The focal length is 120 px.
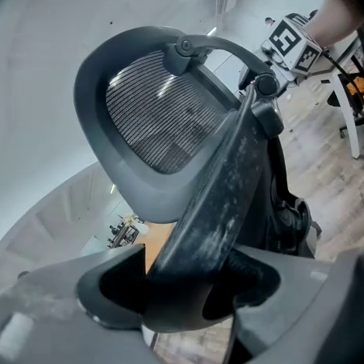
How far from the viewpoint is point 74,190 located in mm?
3514

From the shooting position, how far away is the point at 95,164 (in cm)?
193.3

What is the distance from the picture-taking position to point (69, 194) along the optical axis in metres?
3.311

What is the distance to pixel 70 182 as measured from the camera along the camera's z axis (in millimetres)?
1450

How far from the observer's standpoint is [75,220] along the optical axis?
4.262 m

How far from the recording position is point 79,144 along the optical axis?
188.7cm

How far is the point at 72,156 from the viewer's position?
1.635 meters
